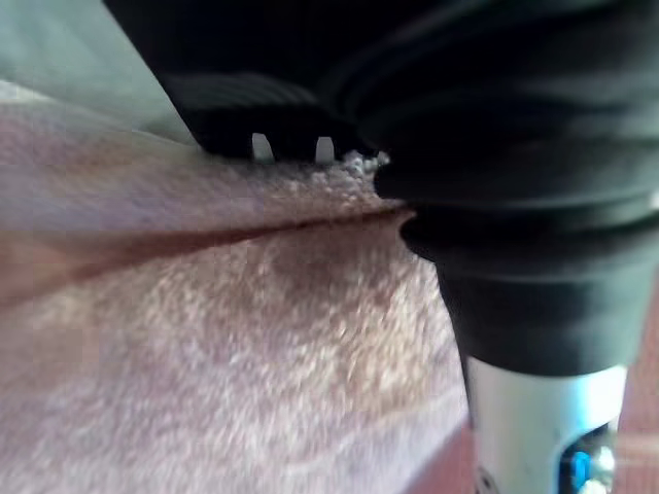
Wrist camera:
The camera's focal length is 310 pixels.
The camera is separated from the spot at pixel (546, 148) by 2.1 in.
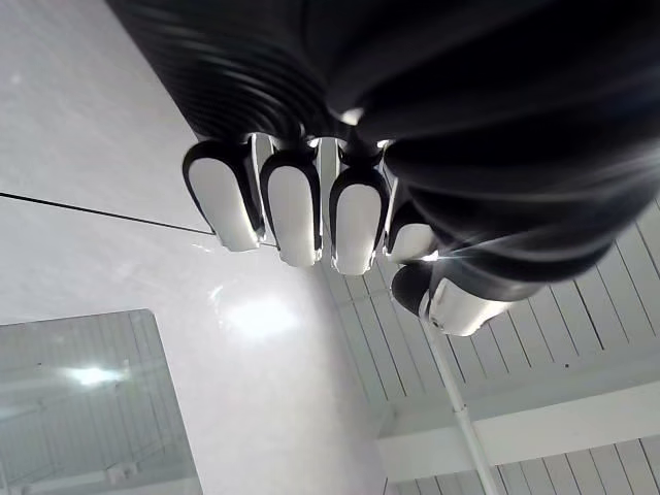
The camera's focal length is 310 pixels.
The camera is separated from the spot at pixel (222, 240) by 4.4 in.
